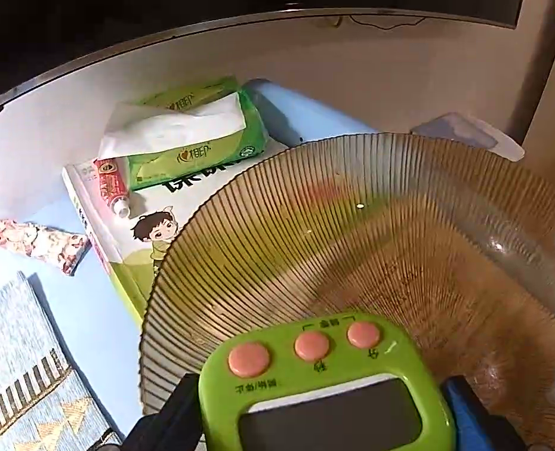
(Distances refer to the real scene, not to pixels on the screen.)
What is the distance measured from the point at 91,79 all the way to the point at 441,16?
0.436m

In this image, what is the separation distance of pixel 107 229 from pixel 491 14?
2.069 ft

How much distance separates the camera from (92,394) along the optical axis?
210 millimetres

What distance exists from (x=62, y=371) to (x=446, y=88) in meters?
0.849

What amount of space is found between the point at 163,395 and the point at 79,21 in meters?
0.237

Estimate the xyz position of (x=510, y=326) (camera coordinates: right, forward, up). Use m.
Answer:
(0.145, 0.189, -0.059)

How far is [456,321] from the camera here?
198 mm

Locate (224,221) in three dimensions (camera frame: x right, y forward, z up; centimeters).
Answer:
(-2.6, 17.5, 0.2)

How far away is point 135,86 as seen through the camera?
354 millimetres

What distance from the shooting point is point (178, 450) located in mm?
79

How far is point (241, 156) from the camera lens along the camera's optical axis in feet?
1.112

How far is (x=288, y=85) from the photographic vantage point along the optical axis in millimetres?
482

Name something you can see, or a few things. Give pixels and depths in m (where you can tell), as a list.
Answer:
- red tube (113, 184): 0.319 m
- green digital timer (327, 426): 0.082 m
- green tissue pack (190, 133): 0.289 m
- ribbed amber glass plate (452, 206)
- patterned mat (5, 396)
- picture book (136, 235): 0.282 m

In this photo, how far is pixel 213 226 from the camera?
17.0 centimetres

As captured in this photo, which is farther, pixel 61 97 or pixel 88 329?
pixel 61 97

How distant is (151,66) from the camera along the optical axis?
0.351m

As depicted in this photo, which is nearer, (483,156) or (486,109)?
(483,156)
